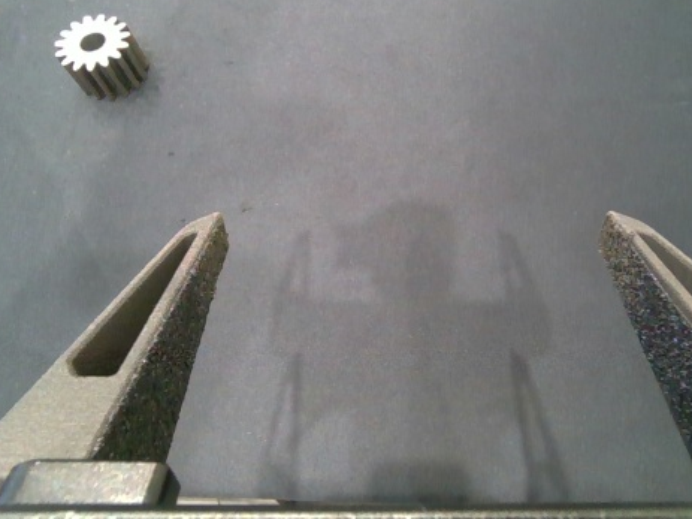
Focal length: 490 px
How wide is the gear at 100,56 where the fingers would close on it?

A gripper closing on the gear at 100,56 needs an opening of about 4.1 cm.

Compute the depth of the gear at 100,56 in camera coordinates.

Looking through the camera, the gear at 100,56 is about 27.1 cm away.

